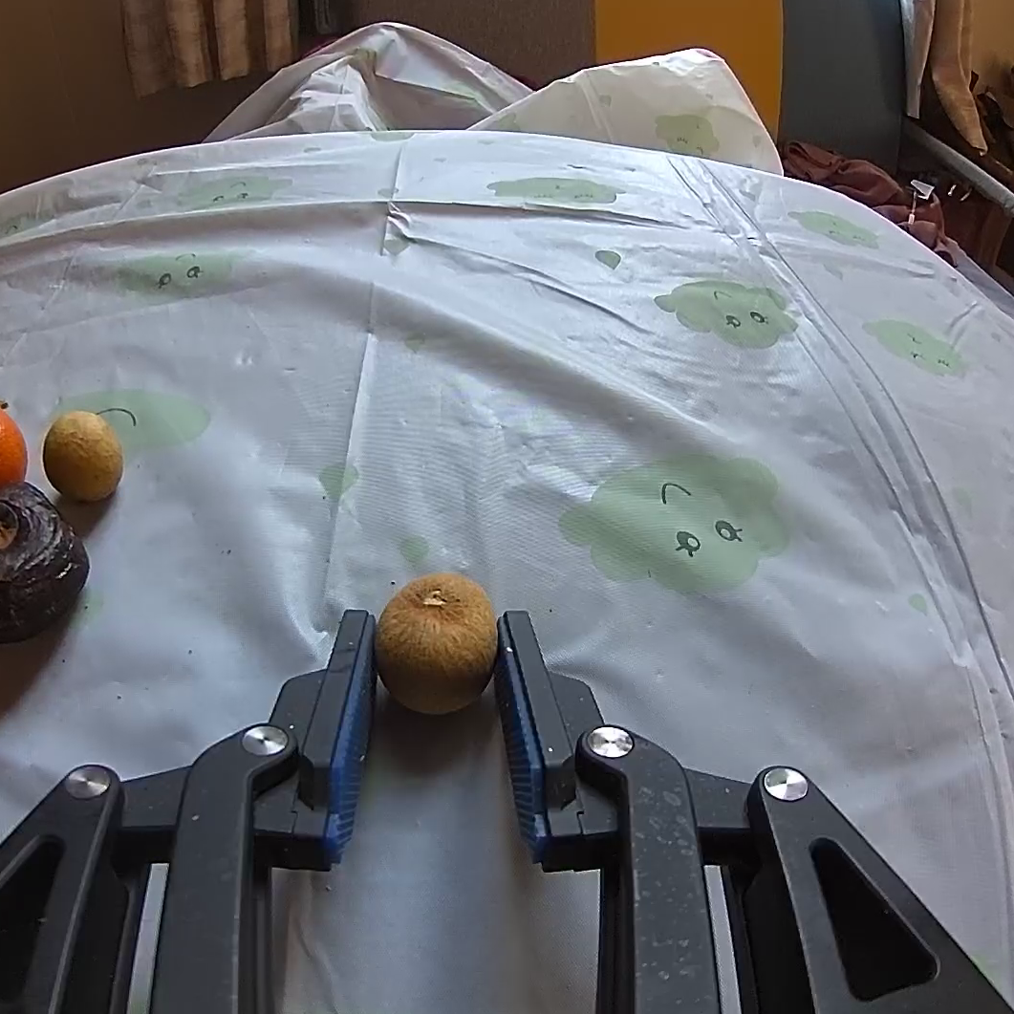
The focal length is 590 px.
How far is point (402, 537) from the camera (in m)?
0.144
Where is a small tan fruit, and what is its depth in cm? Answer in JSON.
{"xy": [84, 455], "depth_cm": 14.3}
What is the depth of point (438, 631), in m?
0.109
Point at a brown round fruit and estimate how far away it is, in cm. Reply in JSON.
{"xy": [435, 656], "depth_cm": 10.6}
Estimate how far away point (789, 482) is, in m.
0.152
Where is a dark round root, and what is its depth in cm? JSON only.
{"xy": [3, 565], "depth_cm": 11.0}
